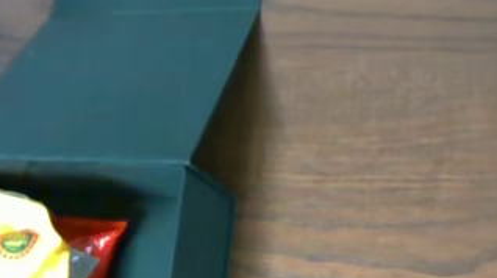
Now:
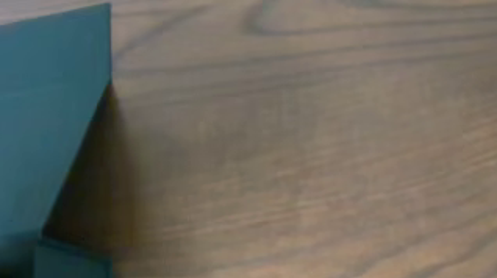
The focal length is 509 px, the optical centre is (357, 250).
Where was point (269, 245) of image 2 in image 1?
[402, 213]
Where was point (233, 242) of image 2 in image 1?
[365, 203]
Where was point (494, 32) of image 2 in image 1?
out of view
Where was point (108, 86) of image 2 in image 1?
[258, 17]
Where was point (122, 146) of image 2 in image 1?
[263, 82]
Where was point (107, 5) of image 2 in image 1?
out of view
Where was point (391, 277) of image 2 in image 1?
out of view
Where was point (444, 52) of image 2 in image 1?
out of view
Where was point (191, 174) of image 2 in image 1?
[331, 124]
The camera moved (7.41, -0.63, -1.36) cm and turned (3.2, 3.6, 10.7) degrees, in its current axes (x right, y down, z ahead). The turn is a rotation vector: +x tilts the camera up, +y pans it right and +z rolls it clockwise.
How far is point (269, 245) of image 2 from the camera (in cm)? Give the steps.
In image 1: (402, 213)
Lens distortion: small
Corrected for the turn = (402, 213) rotated by (-3.2, -3.6, -10.7) degrees = (365, 237)
Shift in x = 365 - 269 = 96 px
Pixels from centre = 365 - 357 = 8 px
Depth = (focal length · move right - pixels from centre · move ahead) / shift = (509 · 7.41 - 8 · (-1.36)) / 96 = (3771.69 - (-10.88)) / 96 = 3782.57 / 96 = 39.4 cm
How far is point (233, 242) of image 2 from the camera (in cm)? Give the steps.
In image 1: (365, 203)
Lens distortion: small
Corrected for the turn = (365, 203) rotated by (-3.2, -3.6, -10.7) degrees = (327, 234)
Shift in x = 327 - 233 = 94 px
Pixels from centre = 327 - 357 = -30 px
Depth = (focal length · move right - pixels from centre · move ahead) / shift = (509 · 7.41 - (-30) · (-1.36)) / 94 = (3771.69 - 40.8) / 94 = 3730.89 / 94 = 39.7 cm
